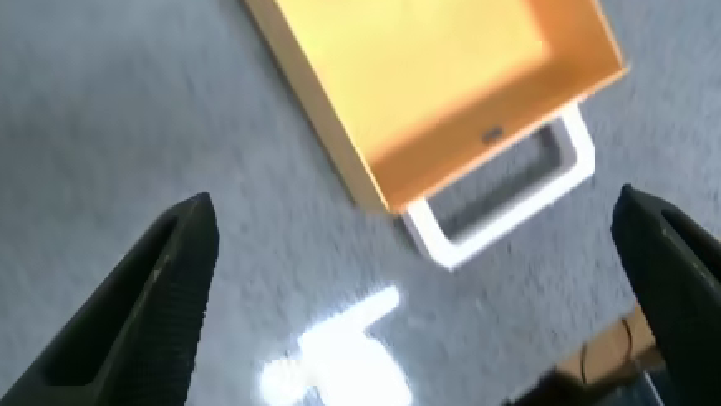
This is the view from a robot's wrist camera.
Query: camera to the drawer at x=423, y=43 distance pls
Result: 37.4 cm
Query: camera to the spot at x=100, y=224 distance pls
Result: 31.4 cm
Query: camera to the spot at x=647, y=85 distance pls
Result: 43.4 cm
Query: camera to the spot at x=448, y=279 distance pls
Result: 37.7 cm
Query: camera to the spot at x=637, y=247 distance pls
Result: 10.8 cm
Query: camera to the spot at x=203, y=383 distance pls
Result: 32.7 cm
